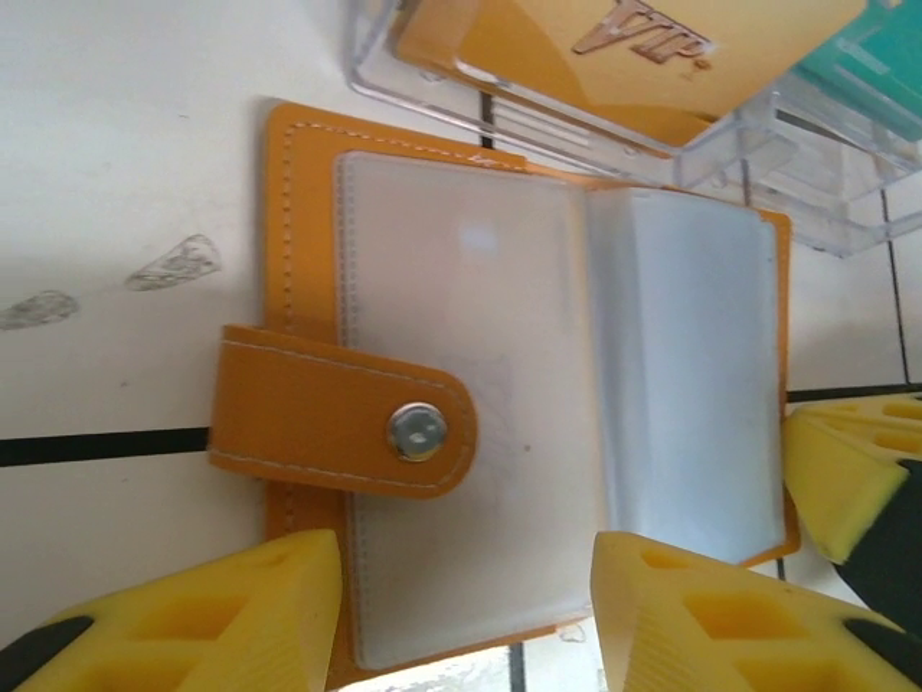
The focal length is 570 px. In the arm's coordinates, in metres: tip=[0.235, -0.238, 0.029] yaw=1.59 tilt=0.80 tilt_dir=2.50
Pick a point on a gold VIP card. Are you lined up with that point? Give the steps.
Gold VIP card: at (634, 59)
Going straight down, the gripper lands at: (429, 544)
Error right in the picture ≈ 0.040 m
Error up in the picture ≈ 0.101 m
Picture right, in the arm's axes = (cos(yaw), sin(yaw)) = (cos(1.59), sin(1.59)) = (-0.019, 1.000)
Picture up, in the arm's axes = (-sin(yaw), cos(yaw)) = (-1.000, -0.019)
Move = error right × picture right + error up × picture up = 0.040 × (-0.019, 1.000) + 0.101 × (-1.000, -0.019) = (-0.102, 0.038) m
New position = tip + move = (0.235, -0.238) + (-0.102, 0.038) = (0.133, -0.200) m
Length of the move = √((-0.102)² + 0.038²) = 0.109 m
Lined up (within 0.02 m)? 0.109 ≥ 0.02, so no
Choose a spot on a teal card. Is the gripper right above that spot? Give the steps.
Teal card: at (850, 74)
Going straight down, the gripper lands at: (429, 544)
Error right in the picture ≈ 0.117 m
Error up in the picture ≈ 0.120 m
Picture right, in the arm's axes = (cos(yaw), sin(yaw)) = (cos(1.59), sin(1.59)) = (-0.019, 1.000)
Picture up, in the arm's axes = (-sin(yaw), cos(yaw)) = (-1.000, -0.019)
Move = error right × picture right + error up × picture up = 0.117 × (-0.019, 1.000) + 0.120 × (-1.000, -0.019) = (-0.122, 0.115) m
New position = tip + move = (0.235, -0.238) + (-0.122, 0.115) = (0.113, -0.123) m
Length of the move = √((-0.122)² + 0.115²) = 0.168 m
Lined up (within 0.02 m)? 0.168 ≥ 0.02, so no
